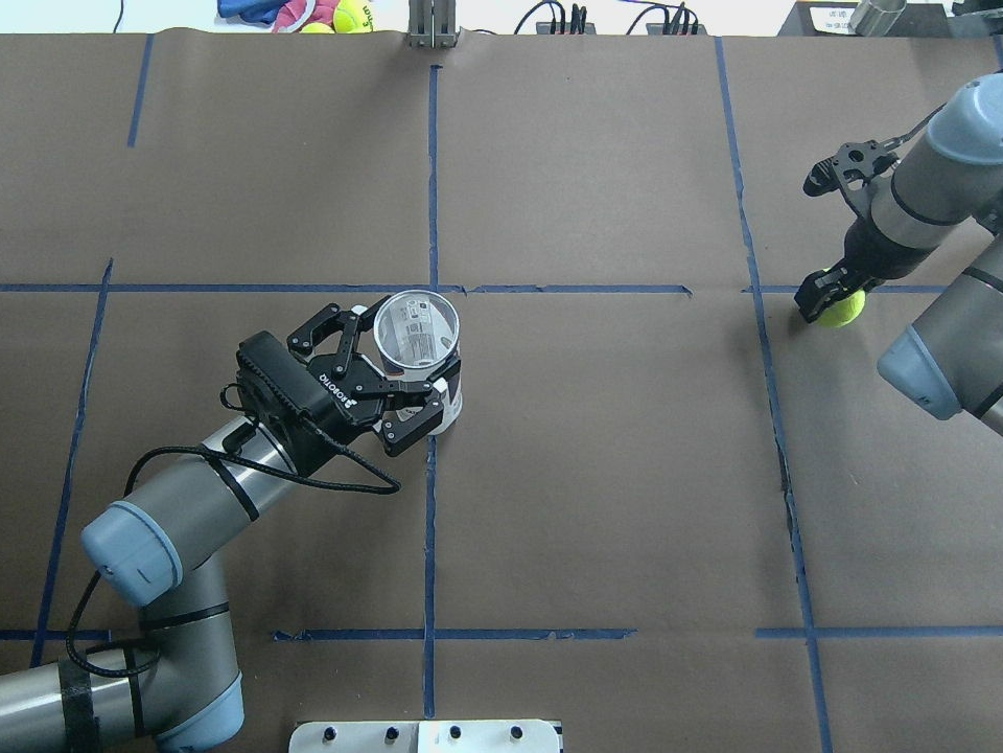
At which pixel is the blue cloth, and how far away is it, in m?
(254, 13), 1.179 m
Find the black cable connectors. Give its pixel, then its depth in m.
(680, 21), 1.122 m
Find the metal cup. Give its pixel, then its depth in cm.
(871, 18), 107.7 cm
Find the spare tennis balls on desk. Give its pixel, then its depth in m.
(350, 16), 1.110 m
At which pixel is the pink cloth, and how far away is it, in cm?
(324, 10), 115.4 cm
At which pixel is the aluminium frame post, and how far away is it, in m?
(430, 22), 0.991 m
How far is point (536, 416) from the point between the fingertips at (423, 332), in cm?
22.6
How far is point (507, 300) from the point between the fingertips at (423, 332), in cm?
24.7
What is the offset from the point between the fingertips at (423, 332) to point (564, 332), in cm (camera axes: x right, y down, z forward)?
16.3, -1.3, 21.1
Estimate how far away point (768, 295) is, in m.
0.895
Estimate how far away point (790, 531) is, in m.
0.793
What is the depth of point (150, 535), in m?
0.523
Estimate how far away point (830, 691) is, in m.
0.740
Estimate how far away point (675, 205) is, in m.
0.942
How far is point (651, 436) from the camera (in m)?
0.833
